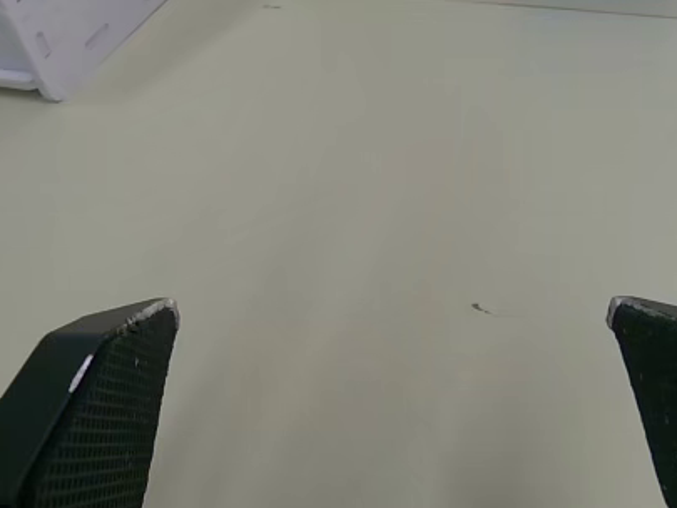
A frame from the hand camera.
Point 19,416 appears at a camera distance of 6 centimetres.
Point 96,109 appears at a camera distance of 31 centimetres.
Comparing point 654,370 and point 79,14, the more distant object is point 79,14.
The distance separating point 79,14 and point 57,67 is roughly 3 centimetres.
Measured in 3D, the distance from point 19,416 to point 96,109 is 27 centimetres.
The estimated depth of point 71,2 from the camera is 31 centimetres.
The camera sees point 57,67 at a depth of 31 centimetres.
